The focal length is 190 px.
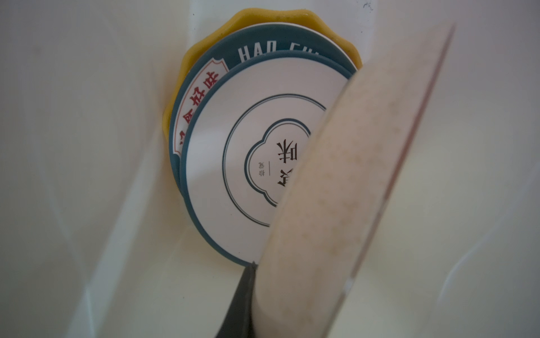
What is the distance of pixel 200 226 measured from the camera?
0.512 feet

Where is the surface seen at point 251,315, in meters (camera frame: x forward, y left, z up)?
(0.066, 0.006, -0.049)

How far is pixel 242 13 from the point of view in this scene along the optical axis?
14.1 cm

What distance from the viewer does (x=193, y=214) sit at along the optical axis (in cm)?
15.3

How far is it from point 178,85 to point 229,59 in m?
0.04

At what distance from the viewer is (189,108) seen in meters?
0.14

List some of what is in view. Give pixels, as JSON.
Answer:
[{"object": "tilted cream plate", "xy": [335, 190]}]

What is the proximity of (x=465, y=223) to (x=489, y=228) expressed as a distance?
0.01 metres

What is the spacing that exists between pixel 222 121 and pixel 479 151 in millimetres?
171

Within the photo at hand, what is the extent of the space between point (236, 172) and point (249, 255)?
7.2 cm

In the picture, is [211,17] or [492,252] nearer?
[492,252]

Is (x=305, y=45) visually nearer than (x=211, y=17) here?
Yes

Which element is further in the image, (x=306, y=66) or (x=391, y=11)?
(x=391, y=11)

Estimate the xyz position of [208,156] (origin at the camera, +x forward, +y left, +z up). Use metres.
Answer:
(0.153, 0.048, 0.007)

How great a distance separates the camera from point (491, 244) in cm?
10.7

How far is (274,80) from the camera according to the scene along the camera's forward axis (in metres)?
0.14

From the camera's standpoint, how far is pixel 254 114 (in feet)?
0.51

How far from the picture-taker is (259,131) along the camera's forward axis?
0.527 ft
